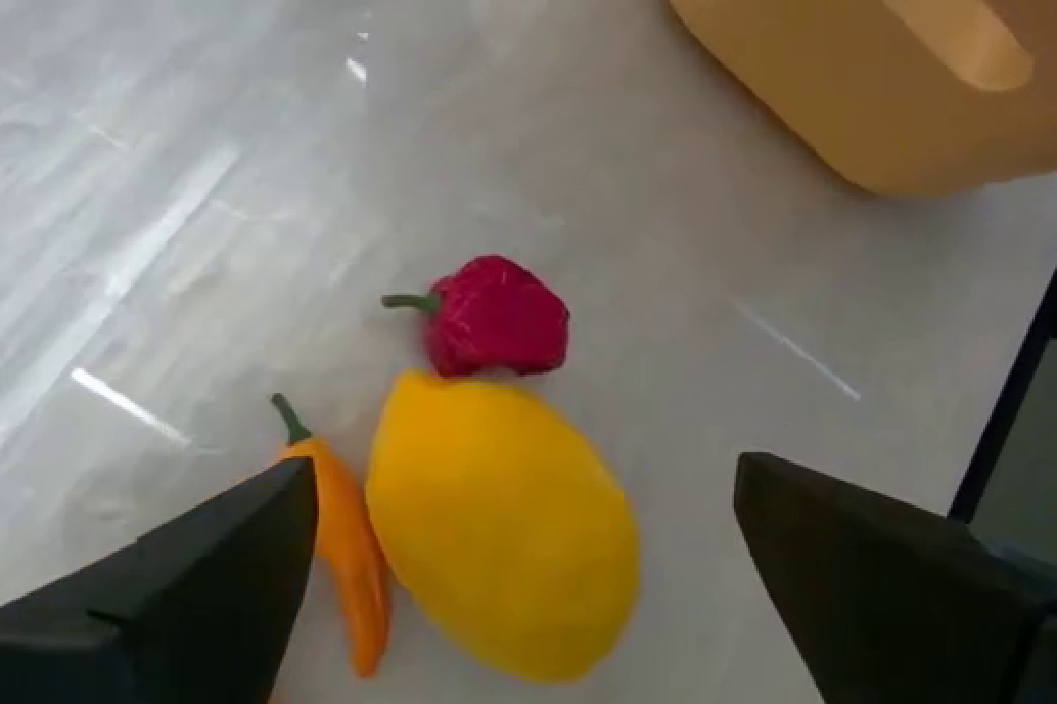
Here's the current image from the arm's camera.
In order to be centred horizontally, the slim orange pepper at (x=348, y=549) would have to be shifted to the right.
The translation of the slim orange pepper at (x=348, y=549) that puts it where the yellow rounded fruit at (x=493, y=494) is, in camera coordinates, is 3.0 cm to the right, 1.5 cm up and 2.1 cm back.
